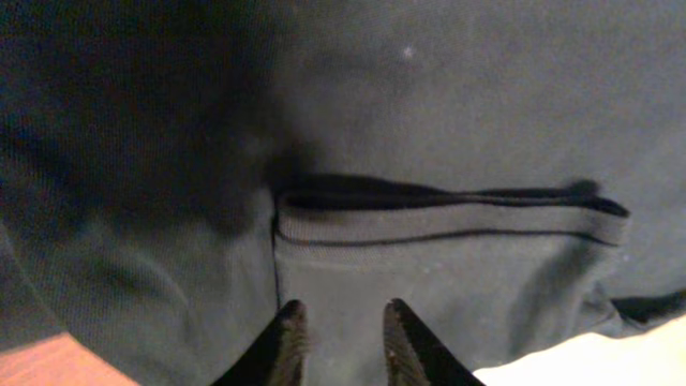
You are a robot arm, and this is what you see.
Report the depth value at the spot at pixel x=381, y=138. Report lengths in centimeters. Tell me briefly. The depth is 13.2 centimeters.
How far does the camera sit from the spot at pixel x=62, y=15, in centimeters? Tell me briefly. 9.9 centimeters or so.
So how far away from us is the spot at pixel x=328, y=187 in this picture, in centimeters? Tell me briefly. Close to 13.3 centimeters.
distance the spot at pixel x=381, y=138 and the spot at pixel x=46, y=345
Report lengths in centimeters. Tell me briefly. The distance is about 14.8 centimeters.
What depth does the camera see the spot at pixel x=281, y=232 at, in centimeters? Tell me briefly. Close to 12.8 centimeters.
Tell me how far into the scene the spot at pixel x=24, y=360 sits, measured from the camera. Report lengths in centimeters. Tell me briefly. Depth: 13.0 centimeters.
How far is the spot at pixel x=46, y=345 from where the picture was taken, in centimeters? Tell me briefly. 13.0 centimeters.
